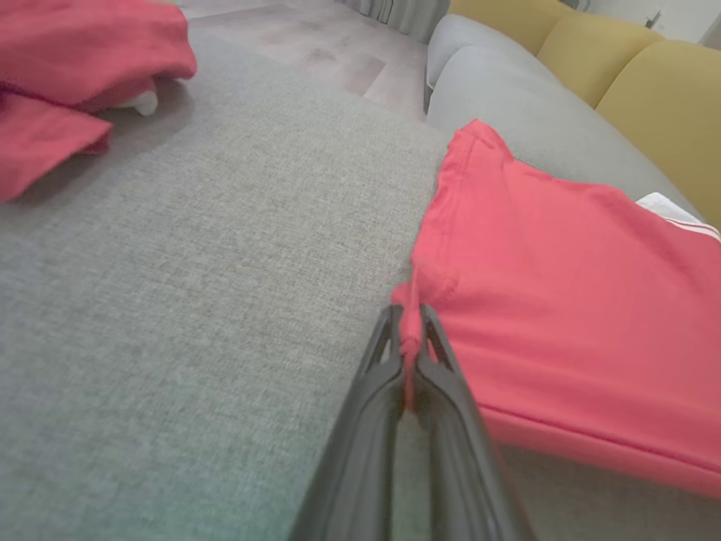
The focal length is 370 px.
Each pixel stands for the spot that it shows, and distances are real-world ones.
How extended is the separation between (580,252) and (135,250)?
0.771 ft

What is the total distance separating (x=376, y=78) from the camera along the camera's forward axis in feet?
5.967

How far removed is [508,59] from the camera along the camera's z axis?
1.162 metres

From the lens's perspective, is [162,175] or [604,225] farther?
[604,225]

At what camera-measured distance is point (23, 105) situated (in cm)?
14.0

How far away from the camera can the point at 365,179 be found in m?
0.216

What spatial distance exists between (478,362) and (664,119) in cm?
129.3

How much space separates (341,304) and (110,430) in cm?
7.8

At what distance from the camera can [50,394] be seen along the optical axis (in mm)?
102

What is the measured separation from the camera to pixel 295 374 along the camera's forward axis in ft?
0.399

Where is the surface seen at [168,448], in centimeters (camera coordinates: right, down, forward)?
(-5.0, 4.7, 10.0)

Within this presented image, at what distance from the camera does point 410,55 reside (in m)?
2.531

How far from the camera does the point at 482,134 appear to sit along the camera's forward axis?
306mm

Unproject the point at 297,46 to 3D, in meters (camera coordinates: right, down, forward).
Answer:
(-0.280, -1.011, 1.735)

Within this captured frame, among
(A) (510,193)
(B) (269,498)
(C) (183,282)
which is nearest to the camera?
(B) (269,498)

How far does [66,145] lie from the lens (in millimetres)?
143

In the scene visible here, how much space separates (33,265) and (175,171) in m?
0.068

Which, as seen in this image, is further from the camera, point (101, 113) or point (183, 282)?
point (101, 113)

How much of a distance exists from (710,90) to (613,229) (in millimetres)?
1012

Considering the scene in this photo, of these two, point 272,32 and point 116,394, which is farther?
point 272,32

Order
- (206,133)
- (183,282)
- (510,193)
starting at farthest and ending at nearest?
1. (510,193)
2. (206,133)
3. (183,282)

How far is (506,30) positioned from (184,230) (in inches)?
112.07

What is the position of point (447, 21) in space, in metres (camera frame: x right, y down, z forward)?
(0.489, -1.402, 2.053)
